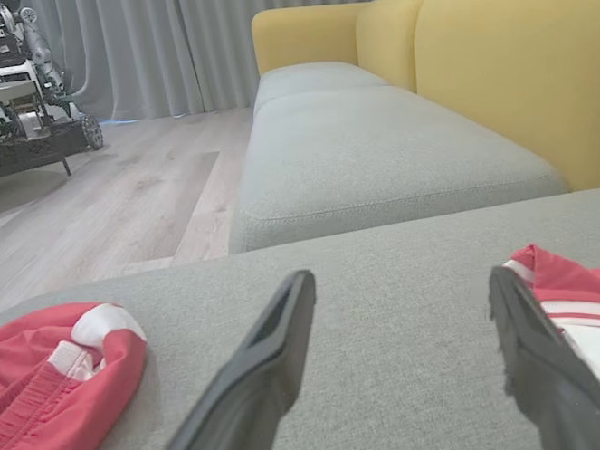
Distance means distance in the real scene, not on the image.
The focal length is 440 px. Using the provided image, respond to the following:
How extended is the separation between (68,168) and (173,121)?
1249mm

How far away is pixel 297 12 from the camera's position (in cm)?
275.4

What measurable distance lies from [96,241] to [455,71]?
125.8 centimetres

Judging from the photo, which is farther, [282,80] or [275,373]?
[282,80]

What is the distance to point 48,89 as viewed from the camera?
2.785 meters

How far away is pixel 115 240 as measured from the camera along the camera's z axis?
158.3 cm

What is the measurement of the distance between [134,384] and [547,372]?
287mm

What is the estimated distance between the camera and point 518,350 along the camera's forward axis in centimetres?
7.6

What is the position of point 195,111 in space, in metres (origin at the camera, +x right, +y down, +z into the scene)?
(-0.803, -0.898, 3.812)

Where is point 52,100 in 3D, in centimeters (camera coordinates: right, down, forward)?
(-136.6, -69.5, 283.4)

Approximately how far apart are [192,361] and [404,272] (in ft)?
0.580

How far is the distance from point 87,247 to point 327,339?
4.674 ft

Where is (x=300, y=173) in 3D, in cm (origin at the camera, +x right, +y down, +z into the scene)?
(0.5, -8.6, 75.7)

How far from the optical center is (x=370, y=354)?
0.288 meters

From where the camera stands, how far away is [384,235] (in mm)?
462

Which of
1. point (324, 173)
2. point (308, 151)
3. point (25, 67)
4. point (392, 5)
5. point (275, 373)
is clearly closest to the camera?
point (275, 373)

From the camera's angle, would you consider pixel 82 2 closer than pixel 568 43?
No

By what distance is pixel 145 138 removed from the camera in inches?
122.46

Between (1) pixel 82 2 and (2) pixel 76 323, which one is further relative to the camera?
(1) pixel 82 2

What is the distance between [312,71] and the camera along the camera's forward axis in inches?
88.36

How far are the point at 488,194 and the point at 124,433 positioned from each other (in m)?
0.568

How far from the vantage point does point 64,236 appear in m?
1.686

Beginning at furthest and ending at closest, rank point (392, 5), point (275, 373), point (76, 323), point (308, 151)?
point (392, 5), point (308, 151), point (76, 323), point (275, 373)
